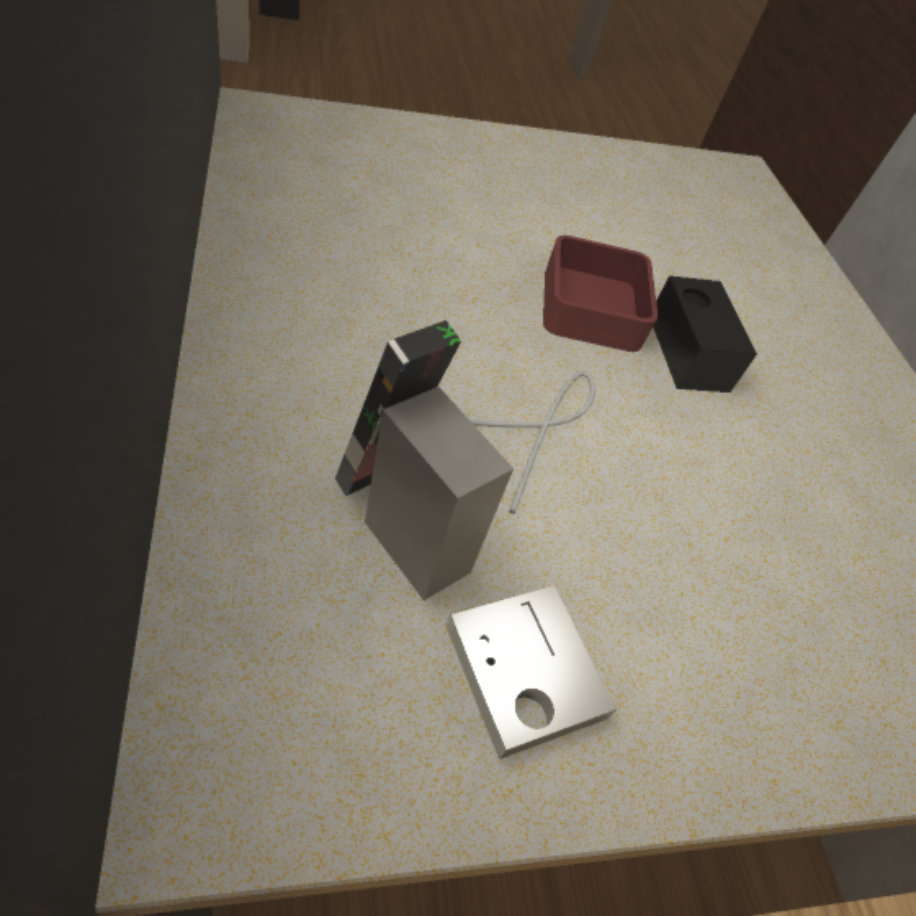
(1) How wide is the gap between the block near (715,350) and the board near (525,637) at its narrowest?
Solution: 29.7 cm
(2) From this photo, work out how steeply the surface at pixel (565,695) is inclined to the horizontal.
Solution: 0°
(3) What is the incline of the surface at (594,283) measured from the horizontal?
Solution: 1°
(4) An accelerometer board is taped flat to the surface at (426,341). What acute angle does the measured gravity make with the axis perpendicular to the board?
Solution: 12°
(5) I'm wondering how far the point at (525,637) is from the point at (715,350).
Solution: 36.0 cm
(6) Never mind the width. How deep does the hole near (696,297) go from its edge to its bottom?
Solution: 0.6 cm
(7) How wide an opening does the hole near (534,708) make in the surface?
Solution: 2.8 cm
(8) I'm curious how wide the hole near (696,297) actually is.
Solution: 3.1 cm
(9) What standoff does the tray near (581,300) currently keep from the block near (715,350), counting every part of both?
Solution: 1.1 cm
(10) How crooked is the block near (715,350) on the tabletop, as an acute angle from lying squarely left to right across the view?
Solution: 85°
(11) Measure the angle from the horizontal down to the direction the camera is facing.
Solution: 50°
